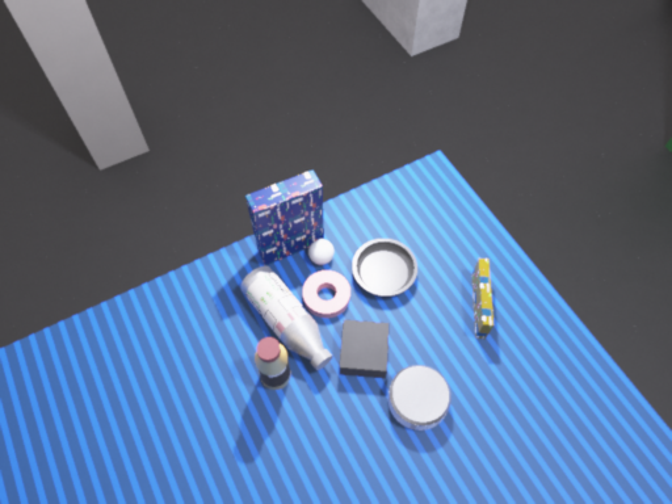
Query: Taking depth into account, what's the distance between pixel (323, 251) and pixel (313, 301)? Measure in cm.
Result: Roughly 8.1 cm
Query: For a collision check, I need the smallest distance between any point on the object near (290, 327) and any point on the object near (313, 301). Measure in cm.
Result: Roughly 1.2 cm
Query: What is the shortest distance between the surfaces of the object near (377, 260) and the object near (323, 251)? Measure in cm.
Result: Roughly 3.4 cm
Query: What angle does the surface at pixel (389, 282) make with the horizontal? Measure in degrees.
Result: Roughly 0 deg
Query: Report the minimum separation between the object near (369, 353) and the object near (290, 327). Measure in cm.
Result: Roughly 1.0 cm
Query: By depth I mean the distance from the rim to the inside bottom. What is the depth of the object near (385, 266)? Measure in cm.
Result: Roughly 1.8 cm
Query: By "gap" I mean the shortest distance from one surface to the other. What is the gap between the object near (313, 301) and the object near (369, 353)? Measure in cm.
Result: Roughly 2.1 cm
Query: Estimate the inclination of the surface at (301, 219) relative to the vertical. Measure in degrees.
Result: Roughly 0 deg
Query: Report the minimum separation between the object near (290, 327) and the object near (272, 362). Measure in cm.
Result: Roughly 1.4 cm
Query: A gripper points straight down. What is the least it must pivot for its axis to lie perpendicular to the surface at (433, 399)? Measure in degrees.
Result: Roughly 0 deg
